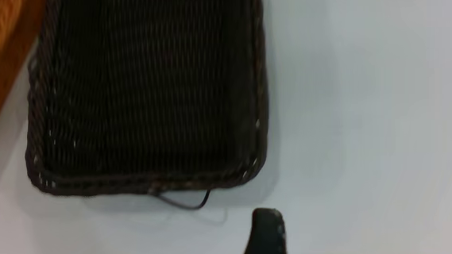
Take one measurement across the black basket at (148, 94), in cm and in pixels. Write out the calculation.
Physical size ≈ 20.0 cm
Opposite edges: (36, 55), (264, 55)
Size in pixels = 264 − 36 = 228 px
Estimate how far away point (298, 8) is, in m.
0.516
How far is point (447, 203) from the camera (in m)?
0.426
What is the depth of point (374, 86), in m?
0.473
